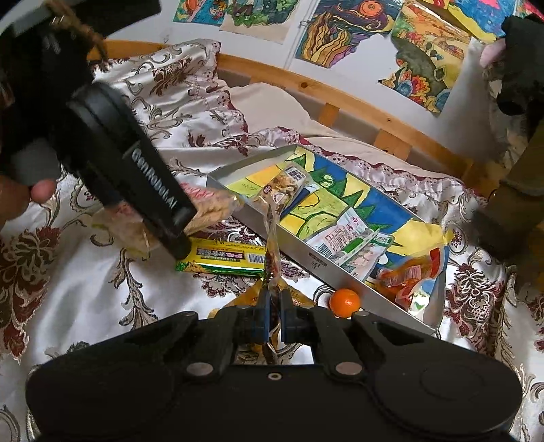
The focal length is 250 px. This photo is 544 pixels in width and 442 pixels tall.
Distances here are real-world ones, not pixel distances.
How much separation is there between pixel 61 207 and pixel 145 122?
1.086ft

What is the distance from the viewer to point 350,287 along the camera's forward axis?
273 millimetres

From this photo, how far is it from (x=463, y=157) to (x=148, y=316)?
0.970m

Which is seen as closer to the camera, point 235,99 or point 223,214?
point 223,214

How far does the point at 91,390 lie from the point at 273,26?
984mm

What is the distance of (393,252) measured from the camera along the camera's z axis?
381mm

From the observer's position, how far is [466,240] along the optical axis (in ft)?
1.400

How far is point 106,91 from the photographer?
0.075 m

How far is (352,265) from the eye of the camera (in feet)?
0.998

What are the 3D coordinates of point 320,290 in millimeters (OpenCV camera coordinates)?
(51, 63, 285)

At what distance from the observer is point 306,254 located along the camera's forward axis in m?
0.291

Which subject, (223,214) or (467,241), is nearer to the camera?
(223,214)

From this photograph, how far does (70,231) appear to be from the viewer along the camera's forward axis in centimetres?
20.2

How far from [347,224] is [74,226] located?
0.360m

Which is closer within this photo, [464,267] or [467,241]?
[464,267]

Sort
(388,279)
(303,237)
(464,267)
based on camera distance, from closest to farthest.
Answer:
(388,279) < (303,237) < (464,267)

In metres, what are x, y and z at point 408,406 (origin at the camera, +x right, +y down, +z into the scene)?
(0.028, 0.036, 0.039)

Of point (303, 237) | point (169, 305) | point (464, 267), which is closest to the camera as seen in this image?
point (169, 305)

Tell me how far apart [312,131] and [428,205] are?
1.222 ft

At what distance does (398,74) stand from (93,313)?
3.082ft

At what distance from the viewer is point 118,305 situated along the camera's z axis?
0.583ft

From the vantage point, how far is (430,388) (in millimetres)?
42

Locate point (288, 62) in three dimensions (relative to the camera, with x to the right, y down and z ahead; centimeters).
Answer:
(4.6, -59.1, 72.4)
